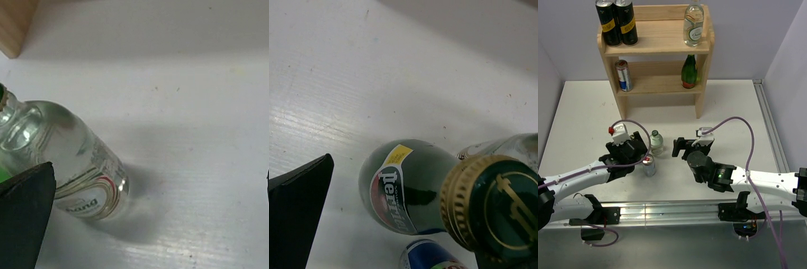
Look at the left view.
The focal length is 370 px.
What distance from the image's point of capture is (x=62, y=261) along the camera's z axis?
342mm

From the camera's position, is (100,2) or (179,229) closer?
(179,229)

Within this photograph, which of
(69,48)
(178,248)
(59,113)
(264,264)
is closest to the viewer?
(59,113)

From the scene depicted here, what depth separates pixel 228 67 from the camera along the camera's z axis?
37.1cm

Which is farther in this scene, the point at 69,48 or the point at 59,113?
the point at 69,48

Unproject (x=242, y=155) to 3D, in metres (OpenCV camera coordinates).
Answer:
(0.097, 0.019, 0.324)

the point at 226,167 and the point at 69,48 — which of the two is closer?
the point at 226,167

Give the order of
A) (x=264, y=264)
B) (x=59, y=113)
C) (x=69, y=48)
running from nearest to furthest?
(x=59, y=113) < (x=264, y=264) < (x=69, y=48)

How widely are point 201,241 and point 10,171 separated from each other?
0.159 metres

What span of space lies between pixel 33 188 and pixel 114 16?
368 mm

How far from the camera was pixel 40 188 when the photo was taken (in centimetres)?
14.2

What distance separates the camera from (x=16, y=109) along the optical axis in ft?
0.750

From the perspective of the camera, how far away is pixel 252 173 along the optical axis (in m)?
0.313

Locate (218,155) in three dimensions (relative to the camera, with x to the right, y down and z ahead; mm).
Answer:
(76, 19, 333)

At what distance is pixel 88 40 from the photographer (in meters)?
0.462

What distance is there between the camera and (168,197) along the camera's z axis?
0.332 metres

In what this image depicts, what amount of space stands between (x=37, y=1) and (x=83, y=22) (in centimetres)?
9.4

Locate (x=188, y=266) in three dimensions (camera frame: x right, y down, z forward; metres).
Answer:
(0.044, 0.107, 0.299)

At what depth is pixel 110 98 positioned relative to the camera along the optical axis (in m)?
0.407

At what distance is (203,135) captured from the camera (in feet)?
1.139

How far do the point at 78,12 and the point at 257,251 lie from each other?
1.201 feet

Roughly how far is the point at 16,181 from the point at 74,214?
0.186m

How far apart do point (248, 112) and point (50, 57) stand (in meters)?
0.258
